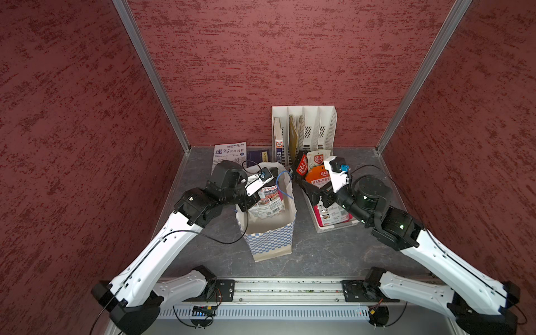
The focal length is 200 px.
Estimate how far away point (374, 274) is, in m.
0.68
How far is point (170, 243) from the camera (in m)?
0.41
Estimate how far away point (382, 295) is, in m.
0.64
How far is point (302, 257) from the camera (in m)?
0.84
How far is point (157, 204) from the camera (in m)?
0.98
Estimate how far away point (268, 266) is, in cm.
81.3
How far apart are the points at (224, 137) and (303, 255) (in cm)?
78.5
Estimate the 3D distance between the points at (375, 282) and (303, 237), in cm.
31.9
